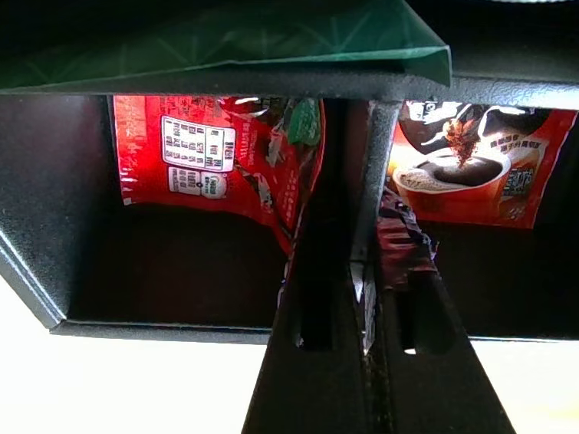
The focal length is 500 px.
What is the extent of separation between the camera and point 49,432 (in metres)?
0.371

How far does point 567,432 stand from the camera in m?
0.351

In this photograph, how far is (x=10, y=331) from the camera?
327mm

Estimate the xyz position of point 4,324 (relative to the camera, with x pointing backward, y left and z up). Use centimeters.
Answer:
(-32.4, 18.5, -7.0)

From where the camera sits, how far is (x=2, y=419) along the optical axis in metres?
0.368

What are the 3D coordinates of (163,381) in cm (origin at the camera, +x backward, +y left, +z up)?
(-34.8, 8.8, -11.6)

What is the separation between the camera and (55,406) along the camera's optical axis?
14.23 inches

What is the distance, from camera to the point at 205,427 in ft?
1.188

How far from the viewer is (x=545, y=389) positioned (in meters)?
0.344

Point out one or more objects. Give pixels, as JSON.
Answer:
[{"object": "thin divider wall", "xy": [364, 146]}, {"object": "green packet", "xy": [242, 44]}]

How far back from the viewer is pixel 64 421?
0.367 metres
